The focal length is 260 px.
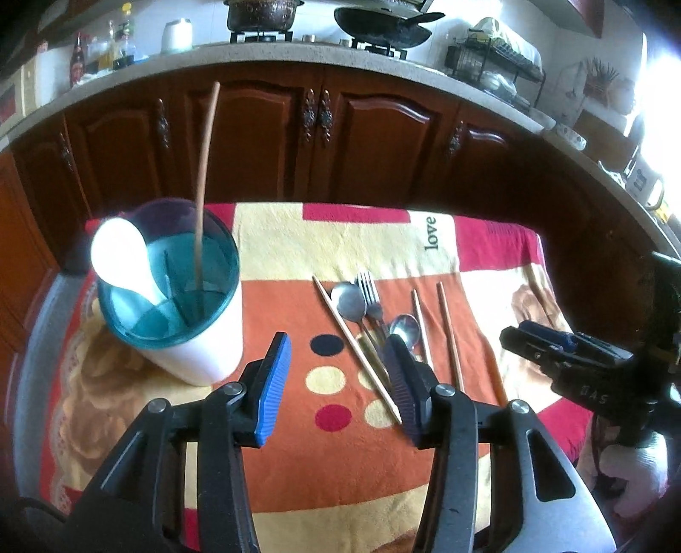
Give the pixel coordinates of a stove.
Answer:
(261, 38)

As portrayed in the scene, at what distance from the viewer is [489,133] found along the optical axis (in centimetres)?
65.1

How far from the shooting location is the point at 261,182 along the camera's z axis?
0.70m

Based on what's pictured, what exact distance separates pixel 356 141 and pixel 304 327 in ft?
1.87

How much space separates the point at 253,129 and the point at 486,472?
0.81 m

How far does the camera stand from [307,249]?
34.4 centimetres

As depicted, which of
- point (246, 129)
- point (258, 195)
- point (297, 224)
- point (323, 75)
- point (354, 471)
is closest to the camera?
point (354, 471)

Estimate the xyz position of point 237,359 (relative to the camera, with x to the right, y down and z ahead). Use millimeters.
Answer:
(-97, 79, 237)

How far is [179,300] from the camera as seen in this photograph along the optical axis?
18.3 cm

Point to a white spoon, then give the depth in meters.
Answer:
(121,255), 0.157 meters

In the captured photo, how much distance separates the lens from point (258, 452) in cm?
19.3

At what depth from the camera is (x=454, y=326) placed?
1.061ft

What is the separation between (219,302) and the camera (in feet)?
0.53

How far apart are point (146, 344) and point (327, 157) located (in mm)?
672

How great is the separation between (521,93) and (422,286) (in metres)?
1.28

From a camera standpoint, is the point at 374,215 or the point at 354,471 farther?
the point at 374,215

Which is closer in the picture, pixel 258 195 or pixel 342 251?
pixel 342 251

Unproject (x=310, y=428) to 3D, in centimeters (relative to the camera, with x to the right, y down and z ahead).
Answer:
(-2.4, 14.1, 21.9)

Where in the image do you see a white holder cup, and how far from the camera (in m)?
(199,340), 0.152 m

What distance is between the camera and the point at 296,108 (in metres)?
0.56
